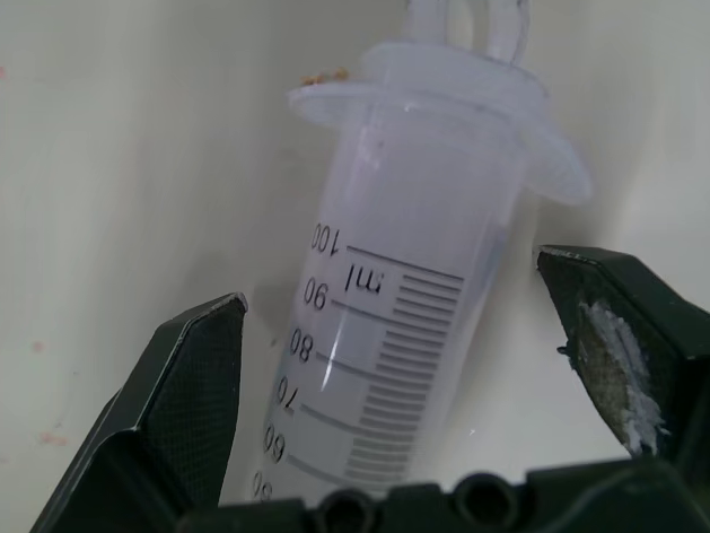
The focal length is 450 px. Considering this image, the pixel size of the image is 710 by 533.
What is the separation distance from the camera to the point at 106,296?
0.359 feet

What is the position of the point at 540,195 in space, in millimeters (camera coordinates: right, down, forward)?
(39, -15, 94)

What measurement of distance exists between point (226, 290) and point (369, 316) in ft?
0.158

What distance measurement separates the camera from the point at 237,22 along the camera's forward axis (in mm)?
102

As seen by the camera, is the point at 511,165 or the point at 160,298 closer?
the point at 511,165

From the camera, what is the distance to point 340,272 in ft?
0.253

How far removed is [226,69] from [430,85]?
55 mm

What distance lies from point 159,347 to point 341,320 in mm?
30

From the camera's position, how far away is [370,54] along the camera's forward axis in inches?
2.77

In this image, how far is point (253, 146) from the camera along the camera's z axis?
0.106 m

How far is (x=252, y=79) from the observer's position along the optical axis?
0.339 ft

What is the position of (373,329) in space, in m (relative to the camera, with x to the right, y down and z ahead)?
(0.003, 0.011, 0.076)

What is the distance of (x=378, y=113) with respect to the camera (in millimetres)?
73

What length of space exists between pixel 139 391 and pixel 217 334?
0.82 inches

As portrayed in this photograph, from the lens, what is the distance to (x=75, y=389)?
0.369 ft

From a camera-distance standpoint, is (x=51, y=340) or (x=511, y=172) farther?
(x=51, y=340)

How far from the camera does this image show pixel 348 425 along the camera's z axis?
77 millimetres

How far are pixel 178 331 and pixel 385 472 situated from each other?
44 mm

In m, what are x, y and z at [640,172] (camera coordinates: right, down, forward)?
(0.064, -0.021, 0.099)

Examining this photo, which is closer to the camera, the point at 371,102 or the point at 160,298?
the point at 371,102

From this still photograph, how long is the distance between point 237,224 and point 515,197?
0.209 ft
